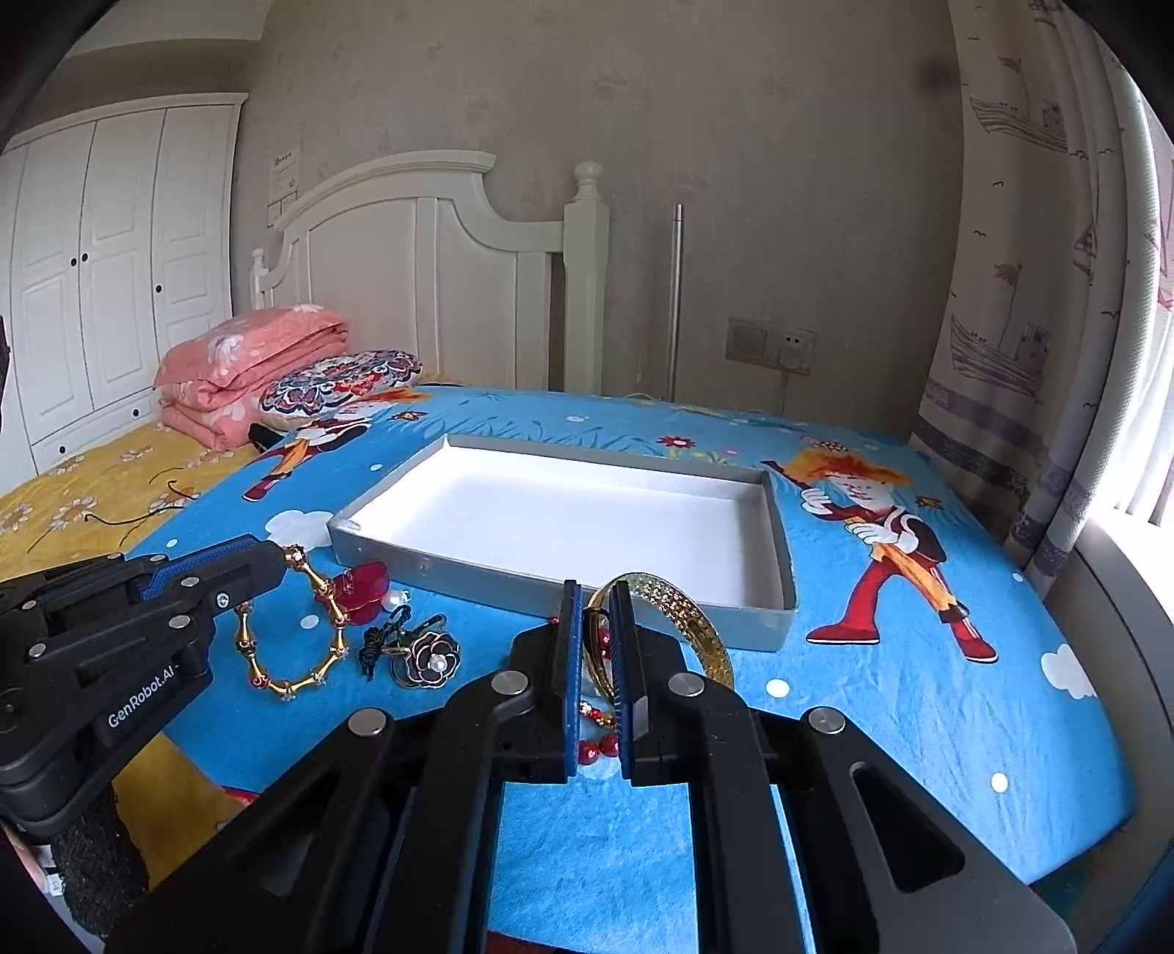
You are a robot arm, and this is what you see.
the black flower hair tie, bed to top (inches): 1.1
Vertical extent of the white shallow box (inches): 1.3
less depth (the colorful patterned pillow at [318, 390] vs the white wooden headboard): colorful patterned pillow
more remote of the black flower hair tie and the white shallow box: white shallow box
